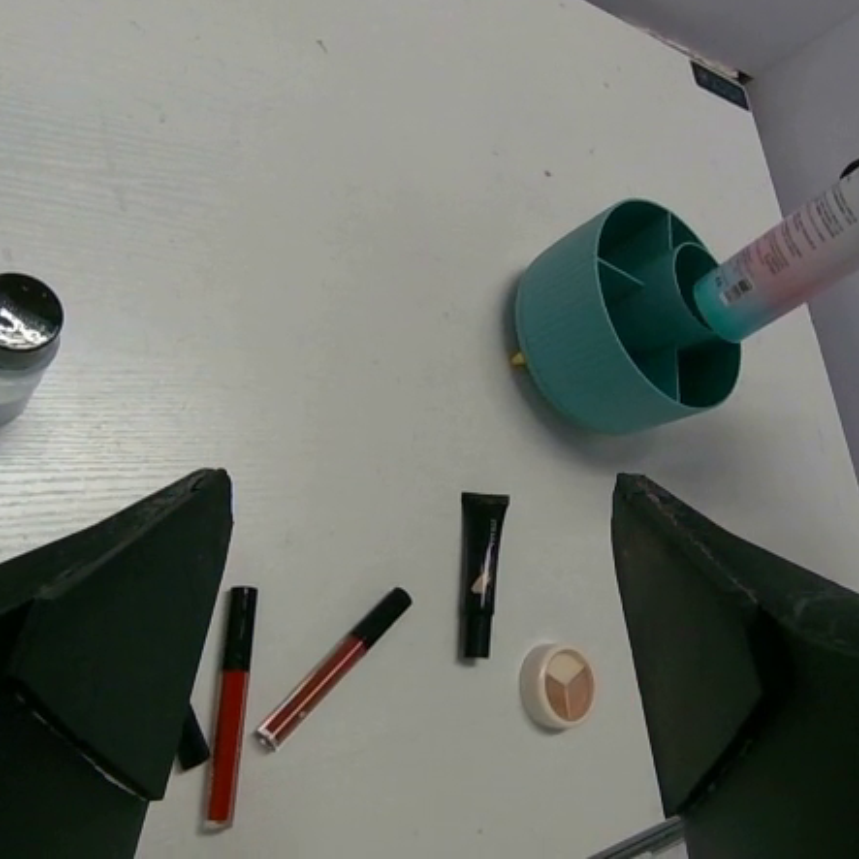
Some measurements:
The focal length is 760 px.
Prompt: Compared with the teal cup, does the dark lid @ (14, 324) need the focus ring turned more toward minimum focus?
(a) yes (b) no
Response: a

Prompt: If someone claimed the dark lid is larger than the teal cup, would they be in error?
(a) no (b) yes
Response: b

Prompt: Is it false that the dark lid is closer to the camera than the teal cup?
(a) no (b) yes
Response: a

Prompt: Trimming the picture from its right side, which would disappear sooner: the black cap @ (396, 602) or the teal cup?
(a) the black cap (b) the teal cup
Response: b

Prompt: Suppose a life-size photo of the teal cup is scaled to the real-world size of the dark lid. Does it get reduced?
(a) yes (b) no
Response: a

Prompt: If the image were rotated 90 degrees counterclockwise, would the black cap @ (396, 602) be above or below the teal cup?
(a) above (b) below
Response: b

